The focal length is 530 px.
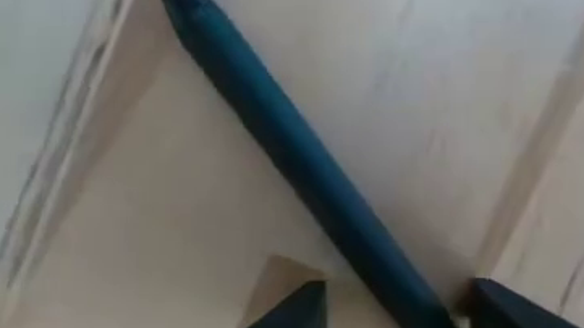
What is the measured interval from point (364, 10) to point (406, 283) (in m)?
0.052

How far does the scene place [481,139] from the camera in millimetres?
98

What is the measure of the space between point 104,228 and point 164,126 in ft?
0.076

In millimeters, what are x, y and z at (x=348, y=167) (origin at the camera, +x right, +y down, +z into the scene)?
(11, 1, 101)

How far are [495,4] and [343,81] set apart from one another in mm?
32

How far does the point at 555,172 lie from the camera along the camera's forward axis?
0.319 ft

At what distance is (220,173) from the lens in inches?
4.06

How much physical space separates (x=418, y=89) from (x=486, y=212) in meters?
0.027

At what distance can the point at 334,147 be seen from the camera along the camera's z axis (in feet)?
0.331

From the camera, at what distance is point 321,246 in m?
0.102

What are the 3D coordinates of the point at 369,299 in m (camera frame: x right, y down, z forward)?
(0.016, 0.027, 0.102)

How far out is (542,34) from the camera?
0.315 ft

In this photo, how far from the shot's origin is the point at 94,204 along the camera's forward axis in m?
0.106

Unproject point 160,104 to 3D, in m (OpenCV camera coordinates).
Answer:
(-0.024, -0.011, 0.103)

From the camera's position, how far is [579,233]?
97 millimetres

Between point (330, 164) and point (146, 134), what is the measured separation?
0.035m

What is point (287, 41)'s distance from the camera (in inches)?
3.96
